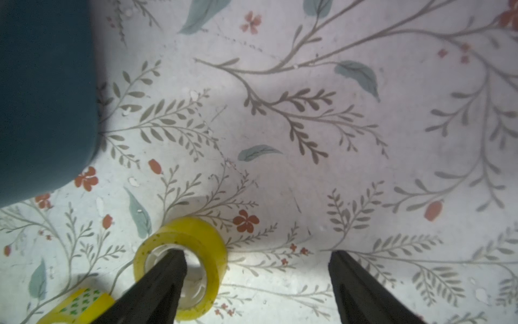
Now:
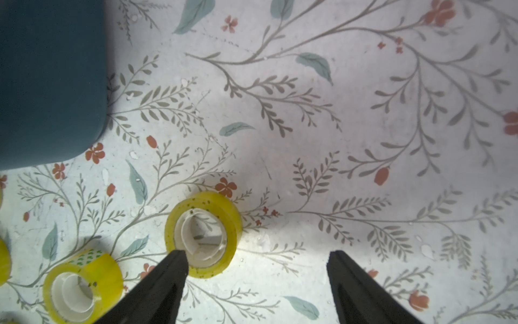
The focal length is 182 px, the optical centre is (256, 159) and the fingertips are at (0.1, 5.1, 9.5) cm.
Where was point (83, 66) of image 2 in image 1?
[65, 78]
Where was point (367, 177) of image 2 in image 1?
[416, 212]
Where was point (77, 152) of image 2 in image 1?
[66, 180]
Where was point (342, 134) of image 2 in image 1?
[389, 161]
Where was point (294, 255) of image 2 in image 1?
[326, 298]
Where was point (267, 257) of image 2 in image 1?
[294, 299]
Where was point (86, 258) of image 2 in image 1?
[81, 303]
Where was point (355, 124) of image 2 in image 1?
[405, 149]
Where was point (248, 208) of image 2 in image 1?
[273, 245]
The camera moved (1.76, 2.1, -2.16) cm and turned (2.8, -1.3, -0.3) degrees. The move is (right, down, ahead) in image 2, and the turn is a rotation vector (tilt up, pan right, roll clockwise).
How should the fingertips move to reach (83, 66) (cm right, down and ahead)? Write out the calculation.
In image 1: (65, 78)
Lens distortion: small, but non-square pixels can throw off triangulation
Depth by eye ≈ 11.2 cm
Right of the camera ≈ -10.7 cm
Down from the camera ≈ -5.3 cm
From the fingertips = (right, down, depth) − fingertips = (-10.7, -5.3, 11.2) − (0.1, 5.1, 9.5) = (-10.8, -10.4, 1.7) cm
Between the fingers? no
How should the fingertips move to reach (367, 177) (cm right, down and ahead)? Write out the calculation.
In image 1: (416, 212)
Lens distortion: small
Without the rotation = (416, 212) rotated by (-2.8, 1.3, 0.3) degrees = (426, 224)
Shift in x = 426 − 367 = 59 px
Pixels from centre = 426 − 256 = 170 px
Depth = (focal length × move right − pixels from centre × move ahead) ÷ shift = (182 × 1.76 − 170 × (-2.16)) ÷ 59 = (320.32 − (-367.2)) ÷ 59 = 687.52 ÷ 59 = 11.7 cm
Right of the camera = (x − centre x) × depth ÷ focal length = (367 − 256) × 11.7 ÷ 182 = 7.1 cm
Down from the camera = (y − centre y) × depth ÷ focal length = (177 − 159) × 11.7 ÷ 182 = 1.2 cm
From the fingertips = (right, down, depth) − fingertips = (7.1, 1.2, 11.7) − (0.1, 5.1, 9.5) = (7.0, -3.9, 2.2) cm
Between the fingers? no
